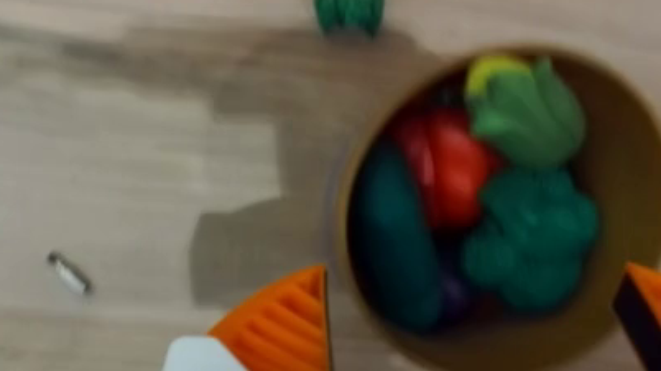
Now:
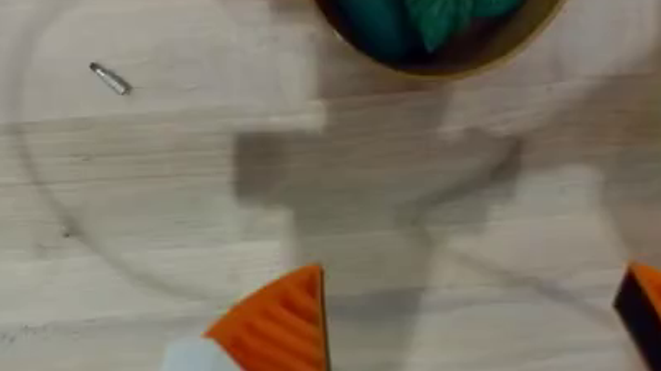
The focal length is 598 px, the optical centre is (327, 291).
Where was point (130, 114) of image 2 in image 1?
[83, 314]
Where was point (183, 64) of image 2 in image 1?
[162, 271]
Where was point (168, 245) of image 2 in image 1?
out of view
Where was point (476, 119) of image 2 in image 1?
out of view
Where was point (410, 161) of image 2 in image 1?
out of view
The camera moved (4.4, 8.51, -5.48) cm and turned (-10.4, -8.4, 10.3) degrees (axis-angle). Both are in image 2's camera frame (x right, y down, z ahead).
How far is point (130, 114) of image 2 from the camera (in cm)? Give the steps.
Same point in image 1: (83, 314)
Lens distortion: small
Without the rotation = (83, 314) rotated by (10.4, 8.4, -10.3) degrees = (177, 241)
Parallax in y = 241 - 114 = 127 px
Pixels from centre = 241 - 291 = -50 px
Depth = (focal length · move down - pixels from centre · move ahead) / parallax = (598 · 8.51 - (-50) · (-5.48)) / 127 = (5088.98 - 274) / 127 = 4814.98 / 127 = 37.9 cm
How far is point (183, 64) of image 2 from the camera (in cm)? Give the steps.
Same point in image 1: (162, 271)
Lens distortion: small
Without the rotation = (162, 271) rotated by (10.4, 8.4, -10.3) degrees = (240, 185)
Parallax in y = 185 - 64 = 121 px
Pixels from centre = 185 - 291 = -106 px
Depth = (focal length · move down - pixels from centre · move ahead) / parallax = (598 · 8.51 - (-106) · (-5.48)) / 121 = (5088.98 - 580.88) / 121 = 4508.1 / 121 = 37.3 cm
